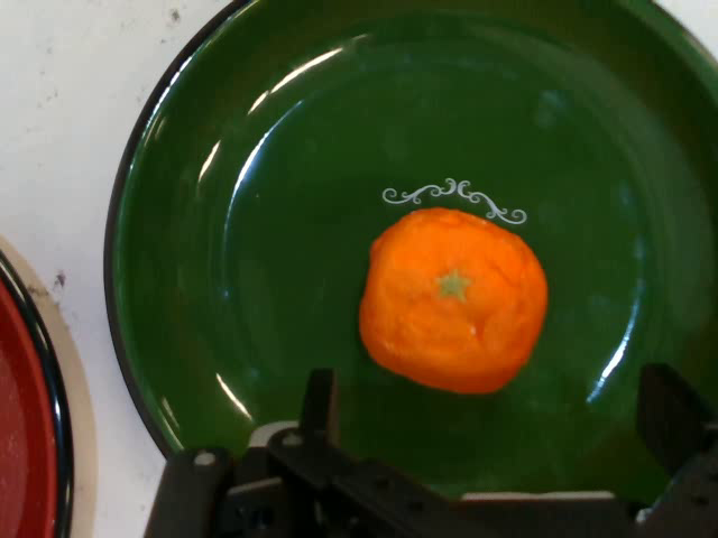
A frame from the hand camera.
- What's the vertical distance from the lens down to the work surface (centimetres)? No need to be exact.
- The camera is at 26 cm.
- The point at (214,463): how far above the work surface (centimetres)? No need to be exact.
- Its height is 14 cm.
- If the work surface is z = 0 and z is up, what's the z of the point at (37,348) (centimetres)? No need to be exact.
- It's 3 cm up.
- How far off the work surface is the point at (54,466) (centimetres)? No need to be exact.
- It's 3 cm up.
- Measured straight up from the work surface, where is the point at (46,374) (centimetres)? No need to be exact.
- Its height is 3 cm.
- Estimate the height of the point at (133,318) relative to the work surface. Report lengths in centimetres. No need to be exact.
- It's 3 cm up.
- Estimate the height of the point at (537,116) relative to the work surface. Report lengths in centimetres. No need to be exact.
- It's 0 cm up.
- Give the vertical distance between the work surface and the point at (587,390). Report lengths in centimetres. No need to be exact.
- Its height is 0 cm.
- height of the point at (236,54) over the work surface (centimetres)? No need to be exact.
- It's 2 cm up.
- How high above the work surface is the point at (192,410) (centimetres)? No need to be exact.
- Its height is 2 cm.
